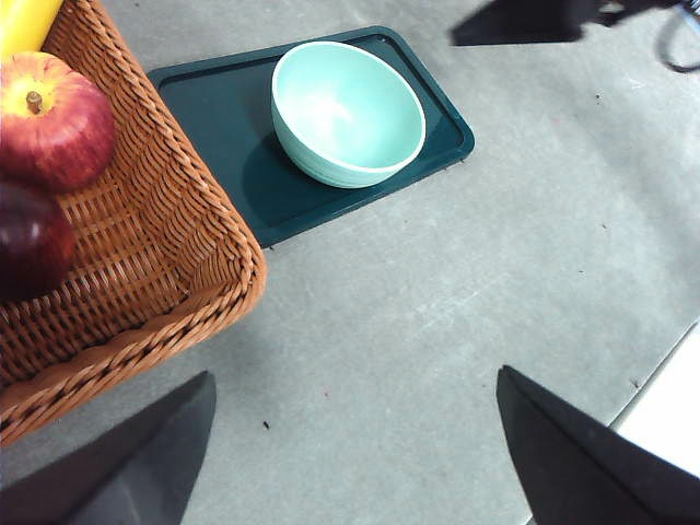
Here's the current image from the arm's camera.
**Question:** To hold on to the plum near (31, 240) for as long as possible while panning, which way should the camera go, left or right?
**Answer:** left

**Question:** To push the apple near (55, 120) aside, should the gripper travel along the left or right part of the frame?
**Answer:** left

